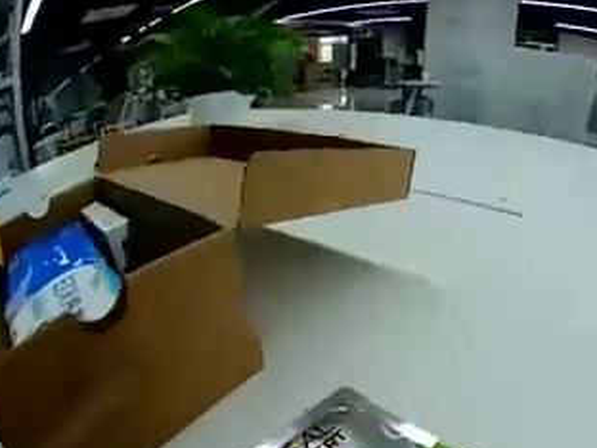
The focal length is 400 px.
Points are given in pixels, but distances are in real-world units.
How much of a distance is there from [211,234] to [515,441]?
0.661 ft

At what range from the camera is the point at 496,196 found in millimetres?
511

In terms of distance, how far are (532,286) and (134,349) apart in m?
0.30

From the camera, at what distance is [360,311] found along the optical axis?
29.5cm

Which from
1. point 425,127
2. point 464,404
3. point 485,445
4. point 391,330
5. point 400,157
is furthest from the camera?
point 425,127

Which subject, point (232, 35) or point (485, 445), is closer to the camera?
point (485, 445)

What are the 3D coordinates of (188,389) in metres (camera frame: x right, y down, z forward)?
(-0.068, 0.089, 0.213)

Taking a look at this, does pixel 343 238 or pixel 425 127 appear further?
pixel 425 127

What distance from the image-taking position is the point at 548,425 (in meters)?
0.16

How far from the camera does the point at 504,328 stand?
24.7cm

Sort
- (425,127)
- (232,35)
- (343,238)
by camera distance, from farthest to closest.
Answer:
(425,127) → (232,35) → (343,238)

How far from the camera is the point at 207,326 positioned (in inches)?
8.60

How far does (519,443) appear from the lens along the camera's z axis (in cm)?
15.8

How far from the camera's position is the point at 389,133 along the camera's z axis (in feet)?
3.37

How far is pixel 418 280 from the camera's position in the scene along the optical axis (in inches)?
12.81

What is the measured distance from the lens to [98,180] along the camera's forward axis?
42.9cm

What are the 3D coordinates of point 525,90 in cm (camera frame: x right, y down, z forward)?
(58.6, -39.6, 94.9)

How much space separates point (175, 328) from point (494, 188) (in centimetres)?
50.3

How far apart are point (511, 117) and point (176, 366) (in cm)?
107.0

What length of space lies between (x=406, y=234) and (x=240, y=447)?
28.8 cm

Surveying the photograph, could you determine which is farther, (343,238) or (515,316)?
(343,238)

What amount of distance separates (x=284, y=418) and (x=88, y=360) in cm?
11.3

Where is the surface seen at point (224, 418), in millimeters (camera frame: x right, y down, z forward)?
(-49, 108, 216)
